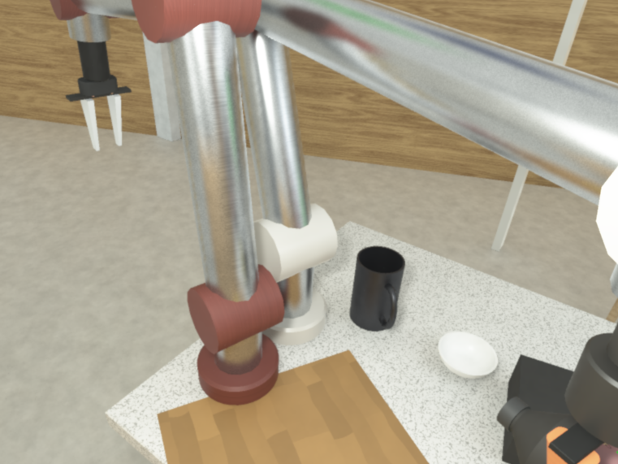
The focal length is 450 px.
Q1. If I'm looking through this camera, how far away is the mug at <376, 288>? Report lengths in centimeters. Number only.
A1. 65.8

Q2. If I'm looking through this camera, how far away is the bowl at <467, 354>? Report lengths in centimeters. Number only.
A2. 66.8

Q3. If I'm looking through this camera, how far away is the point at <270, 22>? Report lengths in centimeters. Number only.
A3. 47.0

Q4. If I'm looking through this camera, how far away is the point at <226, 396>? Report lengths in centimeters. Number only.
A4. 56.6

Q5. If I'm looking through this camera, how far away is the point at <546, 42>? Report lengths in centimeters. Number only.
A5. 227.8

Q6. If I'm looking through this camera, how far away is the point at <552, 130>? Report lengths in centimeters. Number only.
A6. 27.4

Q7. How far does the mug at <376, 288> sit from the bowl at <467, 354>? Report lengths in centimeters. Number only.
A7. 17.1

